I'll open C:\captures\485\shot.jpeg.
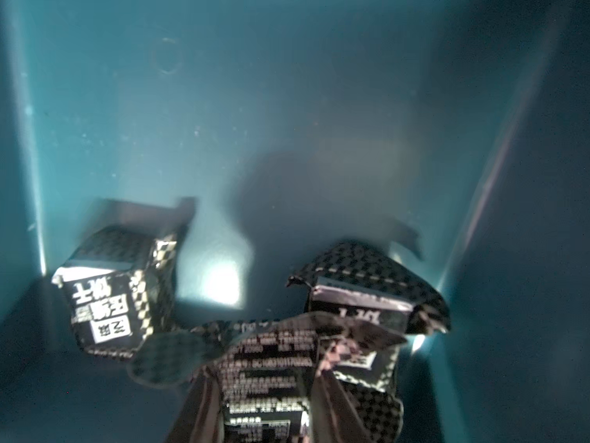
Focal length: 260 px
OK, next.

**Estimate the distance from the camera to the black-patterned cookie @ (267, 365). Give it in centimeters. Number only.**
8.0

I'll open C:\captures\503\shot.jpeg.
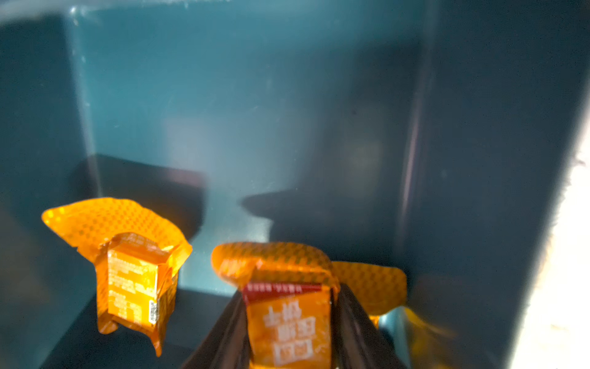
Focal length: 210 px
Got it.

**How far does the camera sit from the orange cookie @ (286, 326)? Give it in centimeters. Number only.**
7.5

